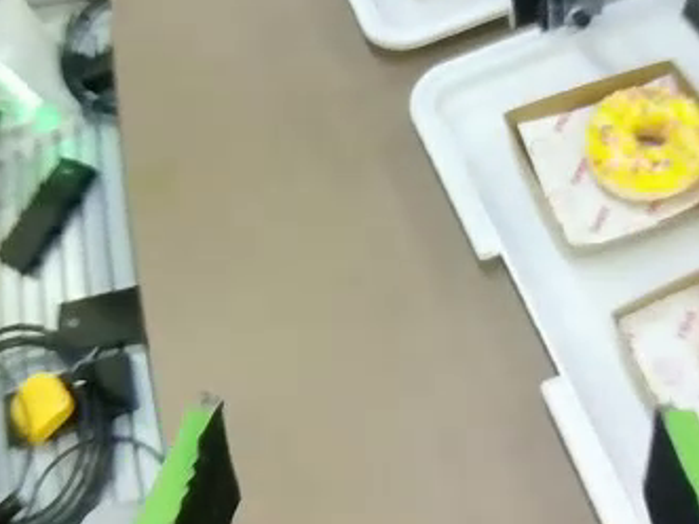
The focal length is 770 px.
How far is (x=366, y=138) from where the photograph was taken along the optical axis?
61.6 centimetres

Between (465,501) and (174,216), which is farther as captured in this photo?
(174,216)

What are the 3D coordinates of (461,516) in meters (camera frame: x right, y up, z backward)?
(0.067, -0.158, -0.453)

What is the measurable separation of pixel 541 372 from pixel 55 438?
1.586 ft

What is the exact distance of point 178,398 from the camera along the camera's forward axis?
1.786 ft

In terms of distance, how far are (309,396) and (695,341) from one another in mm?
258

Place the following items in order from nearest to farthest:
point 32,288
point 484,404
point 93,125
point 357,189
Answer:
point 484,404
point 357,189
point 32,288
point 93,125

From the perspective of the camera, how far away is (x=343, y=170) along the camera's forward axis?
60.6 centimetres

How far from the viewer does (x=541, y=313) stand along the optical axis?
49.4cm

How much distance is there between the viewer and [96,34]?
38.62 inches

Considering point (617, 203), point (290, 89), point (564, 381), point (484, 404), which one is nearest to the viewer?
point (564, 381)

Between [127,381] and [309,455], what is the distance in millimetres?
290

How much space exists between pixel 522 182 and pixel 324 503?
26.8cm

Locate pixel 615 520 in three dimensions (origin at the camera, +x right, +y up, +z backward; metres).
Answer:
(0.149, -0.150, -0.403)

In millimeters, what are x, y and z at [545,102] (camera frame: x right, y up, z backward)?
(147, 119, -551)

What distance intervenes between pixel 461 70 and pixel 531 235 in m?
0.15

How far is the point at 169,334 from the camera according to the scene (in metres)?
0.57

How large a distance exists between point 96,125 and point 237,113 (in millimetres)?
340

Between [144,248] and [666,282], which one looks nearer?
[666,282]

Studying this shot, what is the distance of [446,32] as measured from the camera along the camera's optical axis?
622 millimetres

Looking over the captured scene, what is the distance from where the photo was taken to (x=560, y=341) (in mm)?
482

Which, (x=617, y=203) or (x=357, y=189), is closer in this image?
(x=617, y=203)

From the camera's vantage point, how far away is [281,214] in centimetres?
60.0
